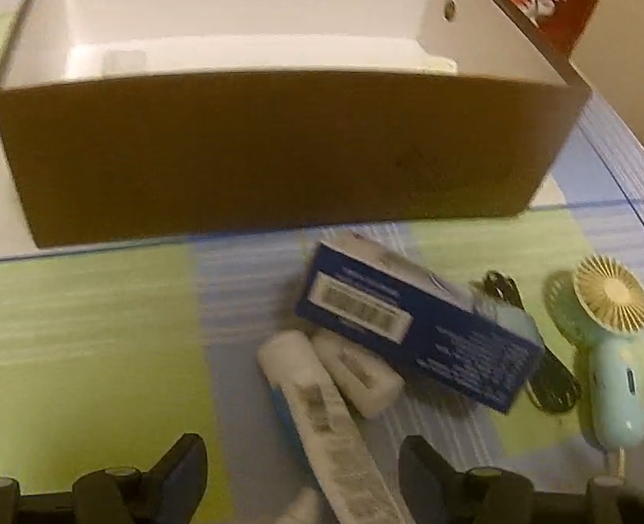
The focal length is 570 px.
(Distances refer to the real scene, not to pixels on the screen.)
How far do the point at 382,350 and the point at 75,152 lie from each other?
0.614 feet

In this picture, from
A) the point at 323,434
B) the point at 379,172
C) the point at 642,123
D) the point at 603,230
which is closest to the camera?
the point at 323,434

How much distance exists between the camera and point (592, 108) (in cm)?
54.0

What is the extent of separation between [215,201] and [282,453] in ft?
0.492

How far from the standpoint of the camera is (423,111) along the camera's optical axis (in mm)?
305

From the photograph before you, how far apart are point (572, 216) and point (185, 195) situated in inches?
11.78

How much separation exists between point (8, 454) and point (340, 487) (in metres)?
0.167

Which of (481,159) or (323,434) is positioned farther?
(481,159)

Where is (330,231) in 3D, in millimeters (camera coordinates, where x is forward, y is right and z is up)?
(370, 6, 20)

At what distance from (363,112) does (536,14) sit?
0.372 meters

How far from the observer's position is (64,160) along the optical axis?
273 mm

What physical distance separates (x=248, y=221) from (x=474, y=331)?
160mm

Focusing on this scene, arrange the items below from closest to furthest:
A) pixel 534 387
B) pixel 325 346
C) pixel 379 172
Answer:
pixel 325 346 < pixel 534 387 < pixel 379 172

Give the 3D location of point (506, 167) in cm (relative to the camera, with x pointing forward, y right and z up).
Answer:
(36.0, 12.2, 6.4)

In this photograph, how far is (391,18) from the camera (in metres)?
0.521

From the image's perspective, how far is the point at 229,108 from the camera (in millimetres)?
274

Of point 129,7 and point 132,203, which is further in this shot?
point 129,7

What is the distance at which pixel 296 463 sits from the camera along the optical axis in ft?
0.876

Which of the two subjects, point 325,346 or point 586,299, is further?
point 586,299

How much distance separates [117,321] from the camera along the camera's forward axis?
0.992 feet

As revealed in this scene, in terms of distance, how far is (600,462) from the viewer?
290mm

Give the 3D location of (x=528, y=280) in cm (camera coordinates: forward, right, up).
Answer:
(37.2, 14.2, -1.1)

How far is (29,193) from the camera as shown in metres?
0.285
